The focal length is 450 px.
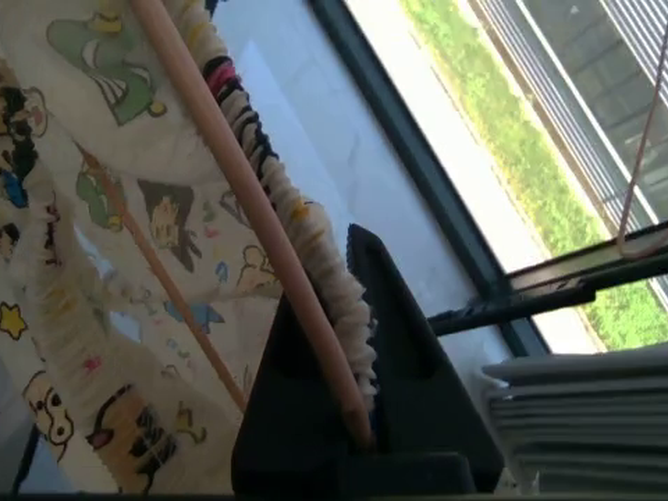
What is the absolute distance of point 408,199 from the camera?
4.373ft

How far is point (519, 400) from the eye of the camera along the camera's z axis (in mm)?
1224

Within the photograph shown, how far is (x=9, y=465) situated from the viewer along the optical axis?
587 mm

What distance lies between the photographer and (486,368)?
130.1 centimetres

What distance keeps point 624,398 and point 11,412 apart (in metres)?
1.179

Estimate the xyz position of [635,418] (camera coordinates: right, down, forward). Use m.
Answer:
(0.648, 0.362, 1.008)

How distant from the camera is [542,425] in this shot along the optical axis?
1181 mm

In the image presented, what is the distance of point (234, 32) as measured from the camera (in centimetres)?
120.4

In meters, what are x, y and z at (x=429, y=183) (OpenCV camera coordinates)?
(0.278, -0.200, 1.348)

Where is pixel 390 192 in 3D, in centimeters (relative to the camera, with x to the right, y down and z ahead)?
(16.0, -16.7, 130.8)

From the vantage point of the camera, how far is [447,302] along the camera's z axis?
1.298 m

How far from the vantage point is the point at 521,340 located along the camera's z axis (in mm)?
1348

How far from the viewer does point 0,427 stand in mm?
595
